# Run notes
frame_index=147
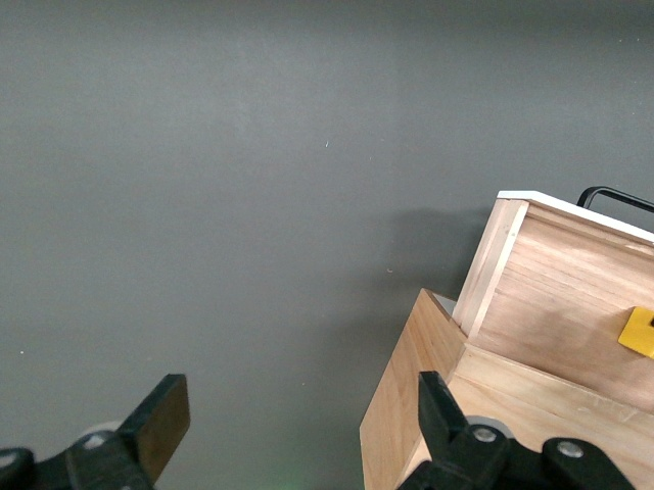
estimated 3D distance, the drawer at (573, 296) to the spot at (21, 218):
77 centimeters
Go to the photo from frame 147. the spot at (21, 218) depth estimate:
59 centimeters
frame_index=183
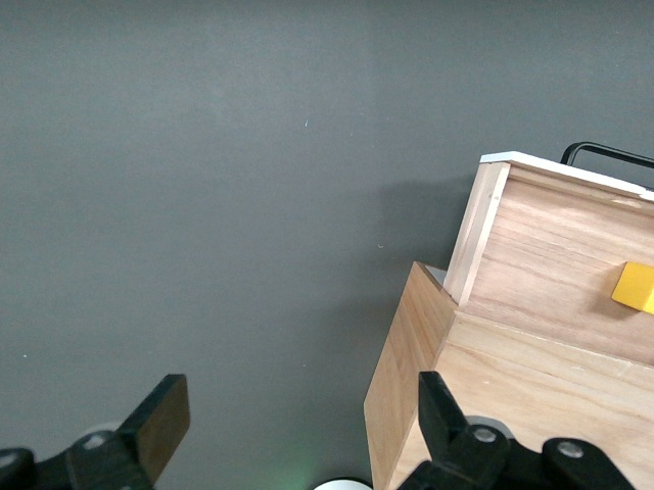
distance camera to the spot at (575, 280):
47 centimeters
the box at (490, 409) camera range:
42 centimeters
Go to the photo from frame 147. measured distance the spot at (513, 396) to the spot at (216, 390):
45 centimeters
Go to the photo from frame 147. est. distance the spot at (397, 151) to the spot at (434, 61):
13 centimeters
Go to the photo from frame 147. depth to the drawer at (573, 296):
47 centimeters
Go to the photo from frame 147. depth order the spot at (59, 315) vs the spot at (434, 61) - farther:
the spot at (59, 315)
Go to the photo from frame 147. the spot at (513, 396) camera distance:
40 centimeters
